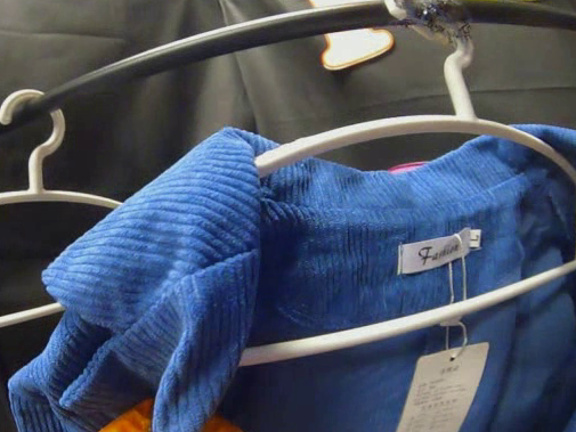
- Please tell me the depth of point (x=59, y=404) as seen from the camera. [m]
= 0.094
- closer to camera: the blue corduroy garment at (x=353, y=277) or point (x=48, y=53)?
= blue corduroy garment at (x=353, y=277)
- The black rail at (x=169, y=55): less than 0.3 m from camera?
= Yep.
- Point (x=155, y=246) — depth (m)?
= 0.094
- Which is nearer in depth, point (x=73, y=333) or point (x=398, y=164)?
= point (x=73, y=333)
- Is point (x=51, y=177) less than 0.66 m away from where the picture was taken?
= Yep.
- How far is it from the black rail at (x=169, y=55) over to point (x=155, y=246) (m)?
= 0.133
- So how far away from us is point (x=83, y=310) in this picture (m)?
= 0.090
